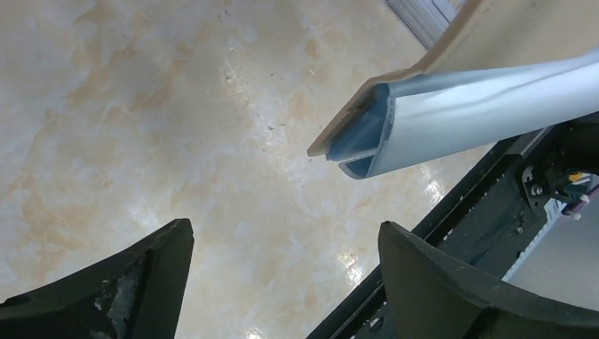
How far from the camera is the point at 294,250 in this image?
330 millimetres

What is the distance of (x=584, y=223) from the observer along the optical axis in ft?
1.877

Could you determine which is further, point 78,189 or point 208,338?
point 208,338

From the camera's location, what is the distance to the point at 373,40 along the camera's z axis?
0.345 metres

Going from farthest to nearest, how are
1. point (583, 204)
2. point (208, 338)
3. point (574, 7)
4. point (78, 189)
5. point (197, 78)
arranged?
point (583, 204) → point (208, 338) → point (197, 78) → point (78, 189) → point (574, 7)

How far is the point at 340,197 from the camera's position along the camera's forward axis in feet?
1.142

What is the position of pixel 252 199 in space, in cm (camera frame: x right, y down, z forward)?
(-3.7, 2.4, 30.4)

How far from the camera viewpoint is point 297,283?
1.102 feet

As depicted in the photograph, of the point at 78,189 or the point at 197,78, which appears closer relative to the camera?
the point at 78,189

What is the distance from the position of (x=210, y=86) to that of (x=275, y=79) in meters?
0.053

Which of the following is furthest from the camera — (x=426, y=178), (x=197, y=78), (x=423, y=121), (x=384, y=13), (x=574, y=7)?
(x=426, y=178)

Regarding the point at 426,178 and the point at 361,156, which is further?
the point at 426,178

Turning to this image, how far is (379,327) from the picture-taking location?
39.1 centimetres

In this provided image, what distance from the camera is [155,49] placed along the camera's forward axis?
25.4 cm

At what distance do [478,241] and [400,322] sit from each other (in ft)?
1.238

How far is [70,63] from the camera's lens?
0.755ft

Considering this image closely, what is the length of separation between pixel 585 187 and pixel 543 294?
157 mm

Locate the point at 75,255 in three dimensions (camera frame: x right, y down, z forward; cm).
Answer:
(-14.6, 5.6, 24.3)

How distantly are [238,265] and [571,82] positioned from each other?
0.249 m

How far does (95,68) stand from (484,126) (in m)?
0.224

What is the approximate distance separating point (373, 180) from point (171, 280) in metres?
0.269

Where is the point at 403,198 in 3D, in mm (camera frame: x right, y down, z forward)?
(102, 29, 388)

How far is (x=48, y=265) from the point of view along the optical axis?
23.6cm
